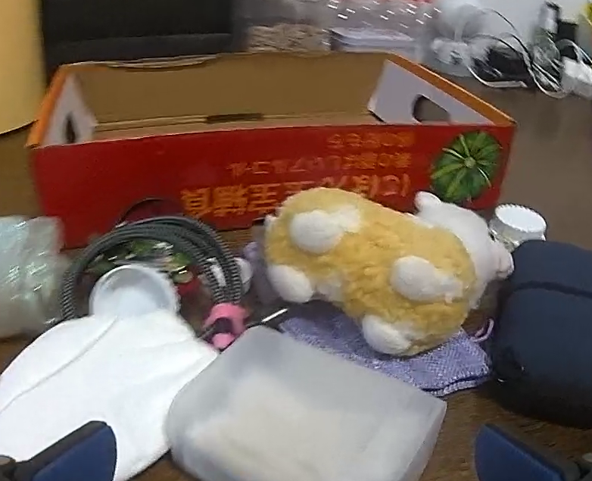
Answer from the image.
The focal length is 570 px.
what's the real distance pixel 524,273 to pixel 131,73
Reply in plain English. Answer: The estimated distance from pixel 131,73 to pixel 524,273 is 0.394 m.
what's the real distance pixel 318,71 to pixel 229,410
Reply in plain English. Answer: The estimated distance from pixel 229,410 to pixel 318,71 is 0.444 m.
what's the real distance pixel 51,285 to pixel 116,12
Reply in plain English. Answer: The estimated distance from pixel 116,12 to pixel 51,285 is 0.490 m.
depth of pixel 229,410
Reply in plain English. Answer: The camera sees pixel 229,410 at a depth of 0.181 m.
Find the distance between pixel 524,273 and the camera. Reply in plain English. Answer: From the viewpoint of this photo, pixel 524,273 is 0.297 m away.
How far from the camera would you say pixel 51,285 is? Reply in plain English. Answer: Pixel 51,285 appears at a camera distance of 0.255 m.
